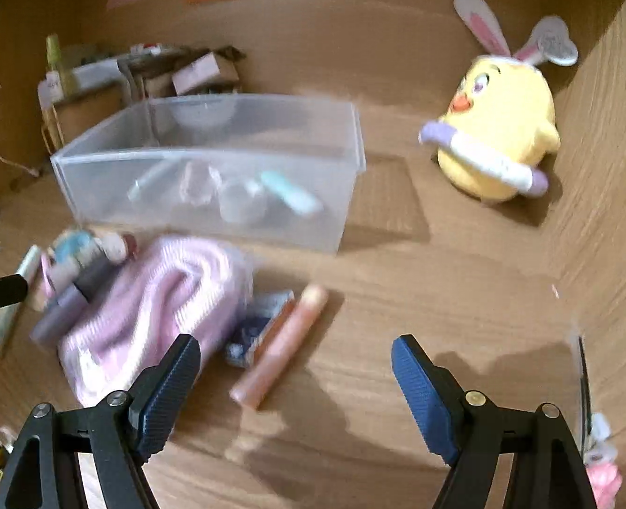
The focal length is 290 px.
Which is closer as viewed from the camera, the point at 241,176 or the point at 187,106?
the point at 241,176

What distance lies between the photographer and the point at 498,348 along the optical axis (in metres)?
0.163

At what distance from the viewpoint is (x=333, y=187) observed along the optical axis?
177 mm

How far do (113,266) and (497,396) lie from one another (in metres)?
0.250

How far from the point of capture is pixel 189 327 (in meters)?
0.124

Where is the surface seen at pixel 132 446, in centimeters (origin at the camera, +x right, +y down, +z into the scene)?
(-4.3, 4.7, 4.9)

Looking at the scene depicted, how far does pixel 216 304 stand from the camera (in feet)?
0.438

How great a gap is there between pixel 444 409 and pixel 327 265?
14.8 centimetres

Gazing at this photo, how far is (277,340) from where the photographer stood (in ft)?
0.474

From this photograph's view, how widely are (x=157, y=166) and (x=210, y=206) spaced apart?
0.161ft

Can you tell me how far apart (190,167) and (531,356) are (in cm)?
27.4

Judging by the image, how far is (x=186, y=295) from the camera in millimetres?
137

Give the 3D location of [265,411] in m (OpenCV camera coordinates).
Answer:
(-0.023, 0.079, 0.129)

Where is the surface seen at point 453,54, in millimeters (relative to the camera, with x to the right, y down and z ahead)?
(197, -275, 294)

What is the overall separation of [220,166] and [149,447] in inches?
6.28

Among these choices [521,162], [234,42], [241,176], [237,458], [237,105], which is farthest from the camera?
[234,42]

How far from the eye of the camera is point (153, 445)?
5.6cm

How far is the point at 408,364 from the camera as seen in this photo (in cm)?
9.6

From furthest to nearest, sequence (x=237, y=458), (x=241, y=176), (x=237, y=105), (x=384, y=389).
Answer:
(x=237, y=105), (x=241, y=176), (x=384, y=389), (x=237, y=458)

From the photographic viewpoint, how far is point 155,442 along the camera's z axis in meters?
0.058

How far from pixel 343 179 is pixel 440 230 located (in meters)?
0.130

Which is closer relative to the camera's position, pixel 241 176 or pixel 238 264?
pixel 238 264

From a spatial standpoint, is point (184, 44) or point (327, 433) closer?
point (327, 433)
